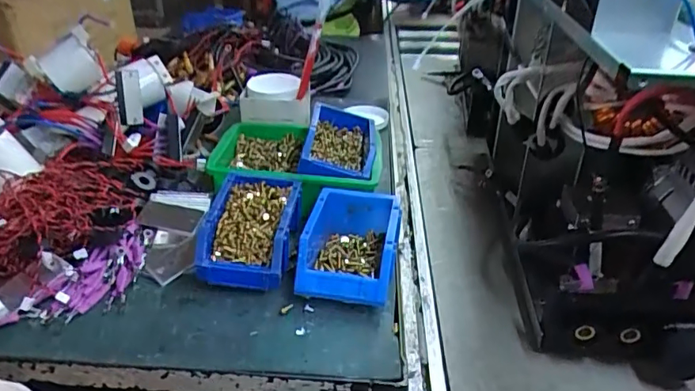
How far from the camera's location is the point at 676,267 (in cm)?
52.4

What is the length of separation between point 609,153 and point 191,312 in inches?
19.31

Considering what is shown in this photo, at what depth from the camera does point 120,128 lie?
2.507ft

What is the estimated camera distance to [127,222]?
2.159 ft

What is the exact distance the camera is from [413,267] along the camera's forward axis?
714mm

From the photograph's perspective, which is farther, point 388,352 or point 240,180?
point 240,180

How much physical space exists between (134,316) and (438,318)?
0.353 metres

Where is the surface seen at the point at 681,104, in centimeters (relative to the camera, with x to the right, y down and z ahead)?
(34.0, -9.3, 52.6)

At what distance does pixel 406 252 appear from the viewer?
737 millimetres

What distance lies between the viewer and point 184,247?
0.659 m

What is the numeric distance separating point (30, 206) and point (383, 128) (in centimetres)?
66.0

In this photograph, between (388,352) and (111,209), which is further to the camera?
(111,209)

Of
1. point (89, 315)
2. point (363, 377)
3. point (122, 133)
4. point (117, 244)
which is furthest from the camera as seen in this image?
point (122, 133)

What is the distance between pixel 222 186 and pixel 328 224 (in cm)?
14.7

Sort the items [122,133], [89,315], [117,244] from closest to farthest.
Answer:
[89,315], [117,244], [122,133]

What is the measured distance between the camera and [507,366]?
57.2cm

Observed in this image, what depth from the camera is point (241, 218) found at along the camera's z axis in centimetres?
64.6

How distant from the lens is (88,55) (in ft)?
2.592

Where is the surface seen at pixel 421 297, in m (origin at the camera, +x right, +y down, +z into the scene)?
(0.095, 0.131, 0.664)

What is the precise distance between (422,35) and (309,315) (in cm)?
149.5

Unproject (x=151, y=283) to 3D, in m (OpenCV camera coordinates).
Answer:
(-0.237, 0.107, 0.624)

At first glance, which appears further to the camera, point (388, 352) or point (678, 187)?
point (678, 187)

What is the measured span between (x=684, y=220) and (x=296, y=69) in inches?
38.27
